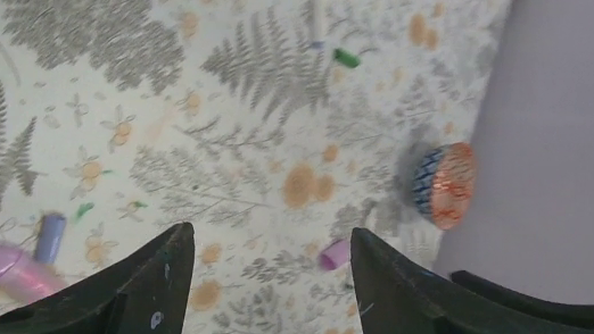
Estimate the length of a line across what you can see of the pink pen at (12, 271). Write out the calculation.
Actual span ≈ 2.5 cm
Edges: (0, 287), (26, 254)
Span in pixels = √((26 − 0)² + (287 − 254)²) = 42 px
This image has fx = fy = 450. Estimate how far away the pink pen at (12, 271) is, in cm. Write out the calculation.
Distance = focal length × actual span / span in pixels = 450 × 2.5 / 42 = 26.8 cm
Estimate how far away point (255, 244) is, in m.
0.427
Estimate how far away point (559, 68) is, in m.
0.709
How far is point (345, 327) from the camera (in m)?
0.570
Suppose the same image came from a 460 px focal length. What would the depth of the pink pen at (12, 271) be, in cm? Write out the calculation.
Distance = focal length × actual span / span in pixels = 460 × 2.5 / 42 = 27.4 cm
